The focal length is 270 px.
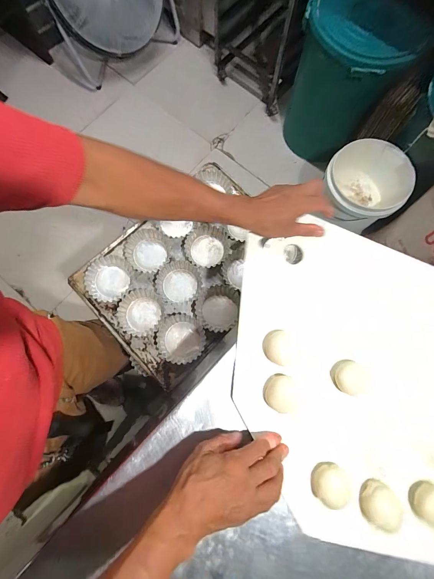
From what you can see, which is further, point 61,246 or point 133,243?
point 61,246

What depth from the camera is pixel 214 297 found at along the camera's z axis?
1.963 ft

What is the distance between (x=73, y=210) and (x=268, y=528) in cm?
136.3

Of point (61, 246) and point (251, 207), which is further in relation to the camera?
point (61, 246)

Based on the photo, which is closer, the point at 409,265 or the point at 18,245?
the point at 409,265

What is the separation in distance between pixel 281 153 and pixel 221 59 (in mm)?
623

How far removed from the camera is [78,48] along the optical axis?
1.353m

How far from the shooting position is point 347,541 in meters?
0.356

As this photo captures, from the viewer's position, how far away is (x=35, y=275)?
1.231m

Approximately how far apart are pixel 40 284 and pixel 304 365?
1.221 m

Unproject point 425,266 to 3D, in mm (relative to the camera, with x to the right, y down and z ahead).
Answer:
(348, -39, 450)

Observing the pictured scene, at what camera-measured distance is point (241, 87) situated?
149.7 cm

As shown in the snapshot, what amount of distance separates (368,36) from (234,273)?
3.463 feet

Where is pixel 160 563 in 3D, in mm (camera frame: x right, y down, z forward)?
(-56, 272, 268)

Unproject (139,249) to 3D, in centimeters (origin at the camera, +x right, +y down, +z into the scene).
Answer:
(-17.8, -9.3, 62.0)

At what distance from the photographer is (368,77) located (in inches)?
38.88

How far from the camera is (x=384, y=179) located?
1.128m

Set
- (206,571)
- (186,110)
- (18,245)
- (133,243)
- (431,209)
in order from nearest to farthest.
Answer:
(206,571) < (133,243) < (431,209) < (18,245) < (186,110)

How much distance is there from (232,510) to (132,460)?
151 millimetres

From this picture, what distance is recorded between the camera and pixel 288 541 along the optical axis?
0.361 m

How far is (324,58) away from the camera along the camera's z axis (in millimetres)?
1045

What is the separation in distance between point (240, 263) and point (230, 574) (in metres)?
0.507

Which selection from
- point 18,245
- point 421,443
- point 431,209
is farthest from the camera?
point 18,245
